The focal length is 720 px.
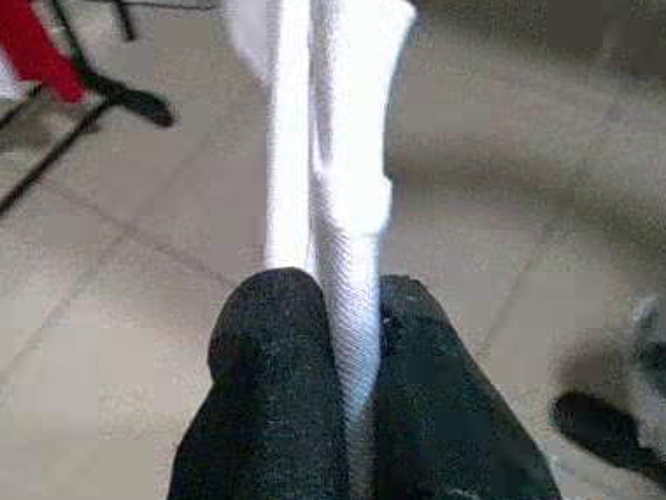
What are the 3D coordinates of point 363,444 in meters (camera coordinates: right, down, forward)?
(0.003, 0.020, 0.073)

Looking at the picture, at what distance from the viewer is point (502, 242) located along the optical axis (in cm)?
104.5

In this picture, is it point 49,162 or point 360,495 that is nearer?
point 360,495

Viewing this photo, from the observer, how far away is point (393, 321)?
78 millimetres

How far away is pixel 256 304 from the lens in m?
0.078

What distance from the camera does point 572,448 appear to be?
0.913m

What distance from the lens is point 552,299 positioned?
100.6cm

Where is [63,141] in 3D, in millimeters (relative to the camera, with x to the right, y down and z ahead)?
(-453, -182, 1159)

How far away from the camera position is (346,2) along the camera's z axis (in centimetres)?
8.1

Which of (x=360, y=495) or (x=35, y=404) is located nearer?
(x=360, y=495)

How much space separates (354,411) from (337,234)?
19mm

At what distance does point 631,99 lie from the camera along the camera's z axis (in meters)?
1.162

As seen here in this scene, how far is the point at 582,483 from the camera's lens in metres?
0.894

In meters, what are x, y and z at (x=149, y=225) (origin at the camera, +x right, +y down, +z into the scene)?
(-0.282, -0.037, 1.071)

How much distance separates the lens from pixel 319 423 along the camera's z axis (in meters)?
0.065

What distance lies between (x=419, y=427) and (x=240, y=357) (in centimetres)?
1.9

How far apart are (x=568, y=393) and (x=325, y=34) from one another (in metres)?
0.924

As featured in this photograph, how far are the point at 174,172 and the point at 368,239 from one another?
3.536 ft

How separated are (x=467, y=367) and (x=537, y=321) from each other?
3.135ft

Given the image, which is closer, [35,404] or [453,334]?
[453,334]

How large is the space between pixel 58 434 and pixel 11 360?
135mm
